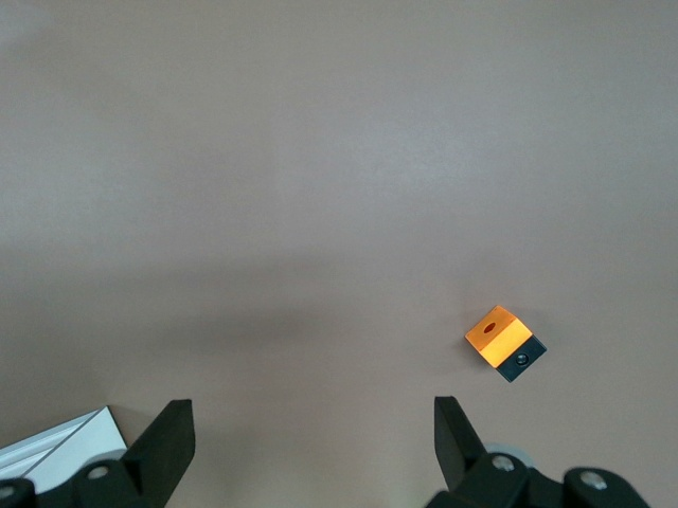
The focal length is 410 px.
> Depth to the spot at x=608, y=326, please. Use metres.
approx. 0.632 metres
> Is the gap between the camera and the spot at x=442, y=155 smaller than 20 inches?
no
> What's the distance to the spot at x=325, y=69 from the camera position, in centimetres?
approx. 58.2 centimetres
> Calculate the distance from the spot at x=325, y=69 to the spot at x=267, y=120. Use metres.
approx. 0.110 metres
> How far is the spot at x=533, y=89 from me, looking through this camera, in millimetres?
approx. 583 millimetres
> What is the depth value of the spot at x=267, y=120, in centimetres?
approx. 59.4 centimetres
